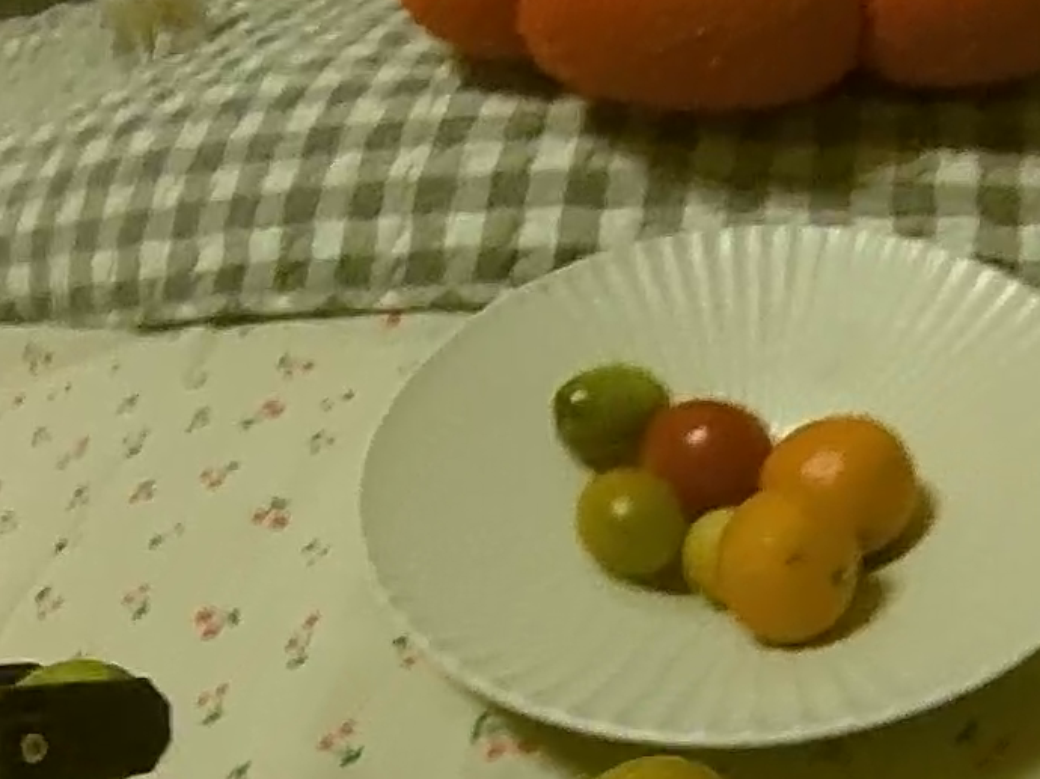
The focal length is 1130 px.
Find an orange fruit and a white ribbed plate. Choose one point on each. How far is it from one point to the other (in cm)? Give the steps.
Orange fruit: at (787, 561), depth ≈ 25.7 cm
White ribbed plate: at (796, 323), depth ≈ 35.8 cm
Difference in the image plane ≈ 7.7 cm
Depth difference = 35.8 − 25.7 = 10.1 cm
Total distance = √(difference in the image plane² + depth difference²) = √(7.7² + 10.1²) = 12.7 cm
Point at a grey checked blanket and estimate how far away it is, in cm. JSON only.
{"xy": [309, 160], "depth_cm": 44.1}
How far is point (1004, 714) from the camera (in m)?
0.27
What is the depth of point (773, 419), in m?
0.35
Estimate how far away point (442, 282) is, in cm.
41.9
